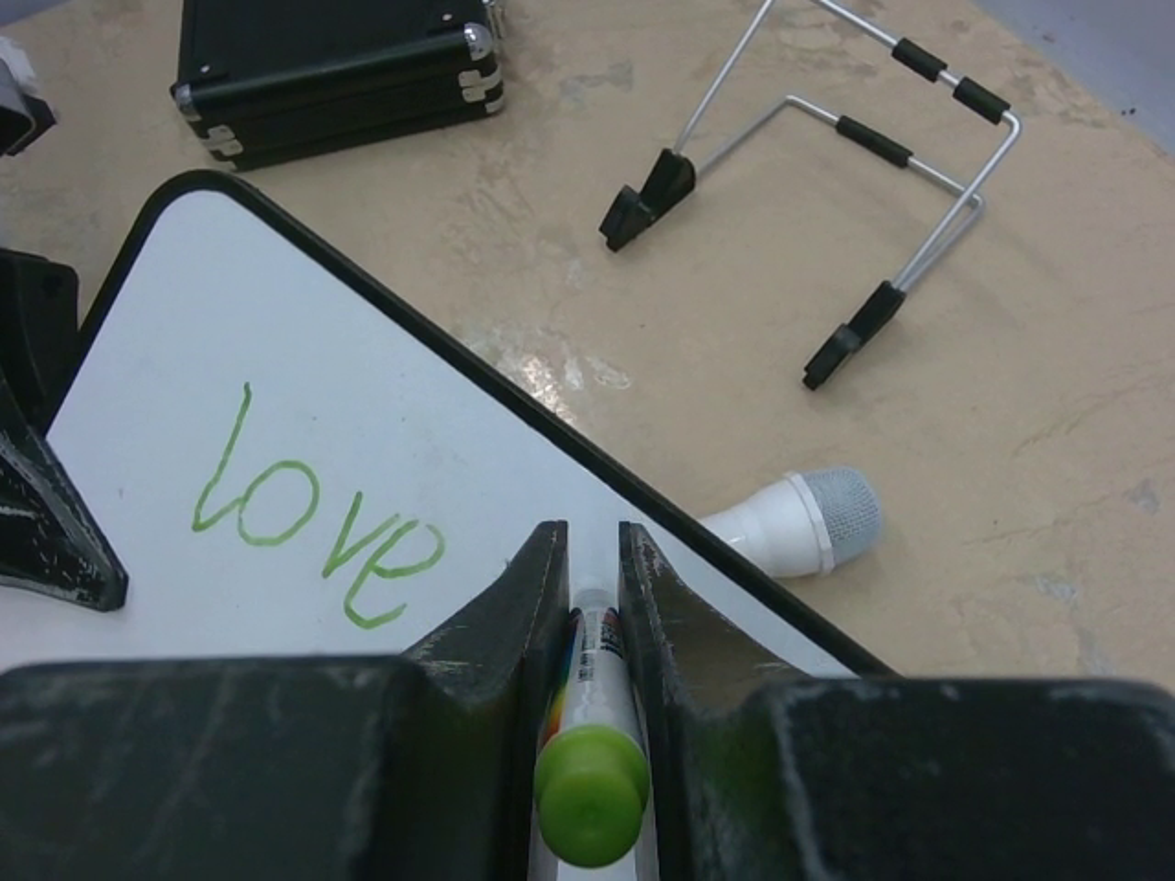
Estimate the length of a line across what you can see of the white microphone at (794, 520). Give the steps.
Real span ≈ 4.6 cm
Opposite edges: (774, 481), (823, 574)
Apparent span = √((823 − 774)² + (574 − 481)²) = 105 px
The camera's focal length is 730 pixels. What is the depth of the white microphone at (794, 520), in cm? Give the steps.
Depth = focal length × real span ÷ apparent span = 730 × 4.6 ÷ 105 = 32.0 cm
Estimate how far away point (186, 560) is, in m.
0.219
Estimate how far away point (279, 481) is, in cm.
21.1
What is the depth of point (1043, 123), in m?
0.453
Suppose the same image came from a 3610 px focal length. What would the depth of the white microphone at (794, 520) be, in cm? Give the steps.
Depth = focal length × real span ÷ apparent span = 3610 × 4.6 ÷ 105 = 158.2 cm
